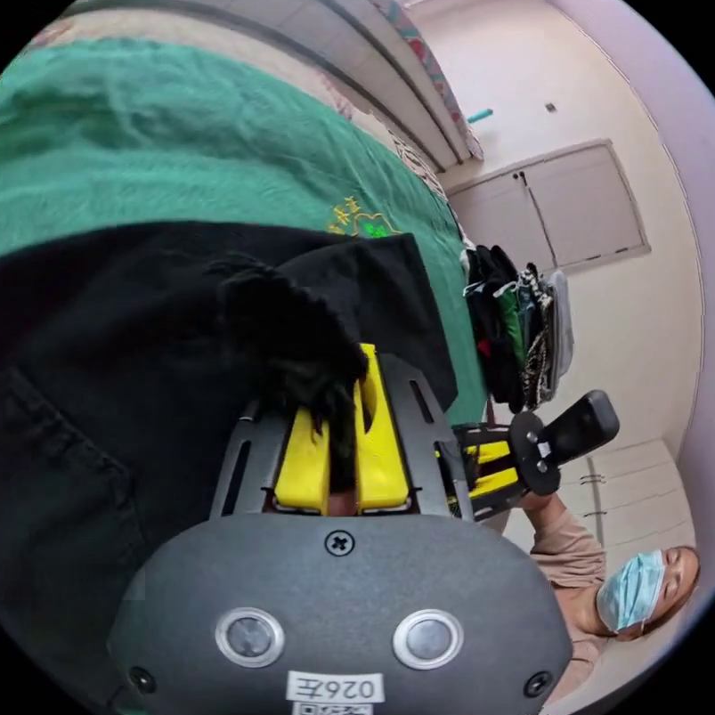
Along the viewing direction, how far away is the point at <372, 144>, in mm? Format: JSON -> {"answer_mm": 398}
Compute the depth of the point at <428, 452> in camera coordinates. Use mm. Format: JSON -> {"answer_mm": 75}
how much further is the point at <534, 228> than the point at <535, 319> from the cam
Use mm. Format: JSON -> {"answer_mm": 1097}
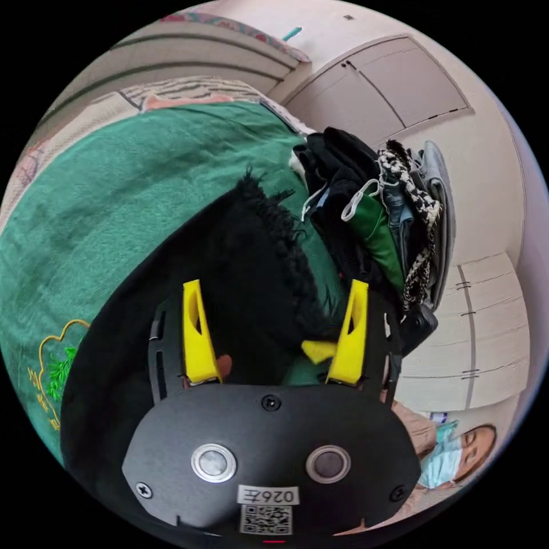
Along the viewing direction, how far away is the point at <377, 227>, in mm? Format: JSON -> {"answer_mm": 260}
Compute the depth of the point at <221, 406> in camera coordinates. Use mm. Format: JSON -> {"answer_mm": 44}
